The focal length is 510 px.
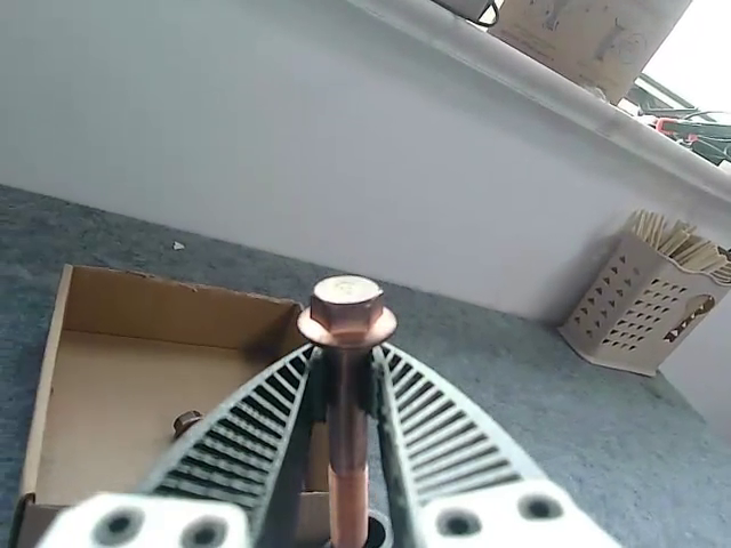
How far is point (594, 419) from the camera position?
0.546 m

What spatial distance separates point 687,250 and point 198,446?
0.710m

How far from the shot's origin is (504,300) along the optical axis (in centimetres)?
66.1

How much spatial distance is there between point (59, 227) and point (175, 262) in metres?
0.088

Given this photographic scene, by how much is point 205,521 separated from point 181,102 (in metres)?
0.406

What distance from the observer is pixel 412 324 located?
21.02 inches

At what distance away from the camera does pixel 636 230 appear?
0.650 meters

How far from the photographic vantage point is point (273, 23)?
403 mm

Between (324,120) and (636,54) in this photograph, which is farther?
(636,54)

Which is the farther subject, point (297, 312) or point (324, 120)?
point (324, 120)

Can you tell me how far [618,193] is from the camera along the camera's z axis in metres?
0.611

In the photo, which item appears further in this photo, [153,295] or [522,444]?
[522,444]

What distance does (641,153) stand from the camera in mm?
566

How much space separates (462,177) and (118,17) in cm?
33.4

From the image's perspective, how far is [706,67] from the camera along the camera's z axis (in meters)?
1.109

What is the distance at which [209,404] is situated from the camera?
322mm

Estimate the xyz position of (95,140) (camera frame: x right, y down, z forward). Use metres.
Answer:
(-0.217, -0.106, 0.416)

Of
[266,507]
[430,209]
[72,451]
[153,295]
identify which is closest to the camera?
[266,507]

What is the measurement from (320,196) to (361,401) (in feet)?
1.311

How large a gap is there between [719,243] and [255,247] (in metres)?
0.639

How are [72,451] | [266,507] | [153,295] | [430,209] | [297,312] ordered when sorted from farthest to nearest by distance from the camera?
1. [430,209]
2. [297,312]
3. [153,295]
4. [72,451]
5. [266,507]

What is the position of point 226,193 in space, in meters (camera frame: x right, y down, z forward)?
(-0.127, -0.073, 0.472)

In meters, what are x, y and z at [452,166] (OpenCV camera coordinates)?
(0.089, -0.109, 0.525)
